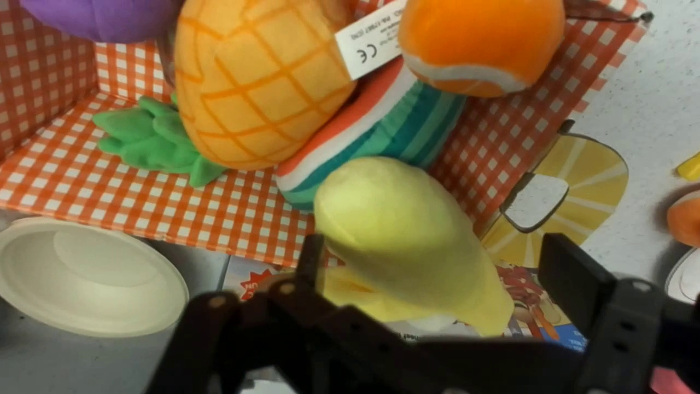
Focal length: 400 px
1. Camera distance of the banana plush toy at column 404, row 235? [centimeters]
15.3 cm.
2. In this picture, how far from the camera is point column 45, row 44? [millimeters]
The camera is 203 mm from point column 45, row 44.
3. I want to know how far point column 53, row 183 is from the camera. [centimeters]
Close to 20.6 cm.
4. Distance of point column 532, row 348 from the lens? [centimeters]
Approximately 9.3 cm.
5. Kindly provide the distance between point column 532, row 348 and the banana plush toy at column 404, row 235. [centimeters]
Roughly 6.7 cm.
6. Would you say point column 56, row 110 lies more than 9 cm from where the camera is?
Yes.
